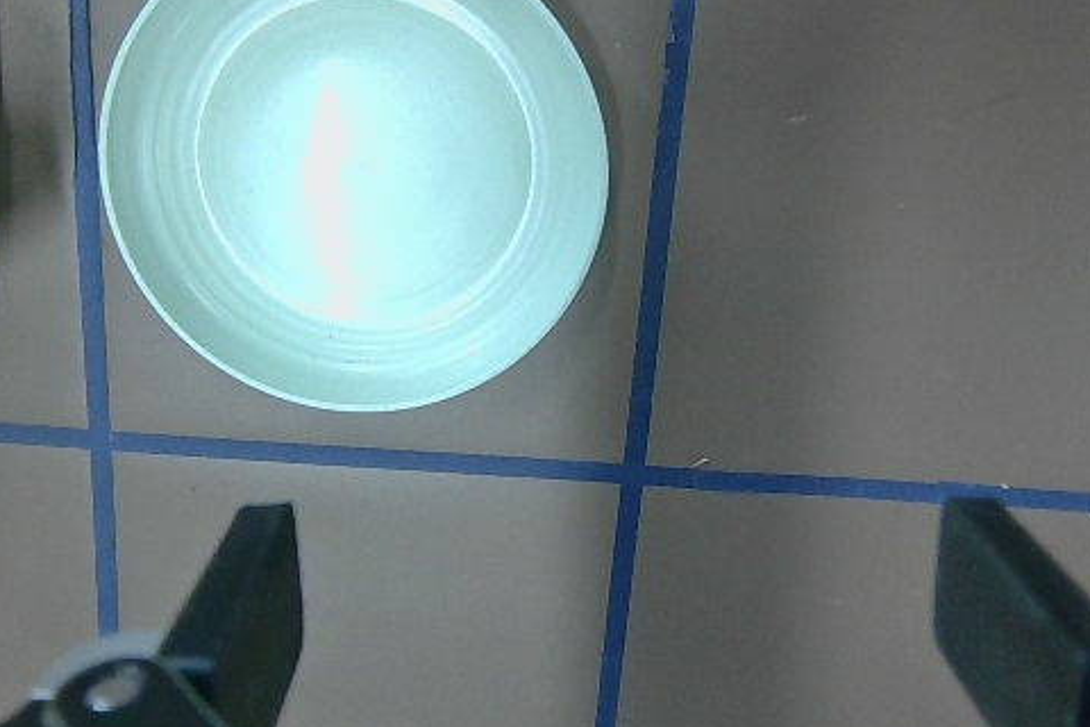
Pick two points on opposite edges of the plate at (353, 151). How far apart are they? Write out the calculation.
Actual size: about 19.6 cm
Edge pixels: (101, 160), (605, 160)
Size in the image = 605 - 101 = 504 px
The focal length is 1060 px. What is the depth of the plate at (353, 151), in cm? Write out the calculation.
Distance = focal length * actual size / size in the image = 1060 * 19.6 / 504 = 41.2 cm
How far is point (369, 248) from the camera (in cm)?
43.8
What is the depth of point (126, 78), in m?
0.405
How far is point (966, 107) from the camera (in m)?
0.427
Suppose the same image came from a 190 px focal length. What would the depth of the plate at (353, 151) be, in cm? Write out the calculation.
Distance = focal length * actual size / size in the image = 190 * 19.6 / 504 = 7.4 cm
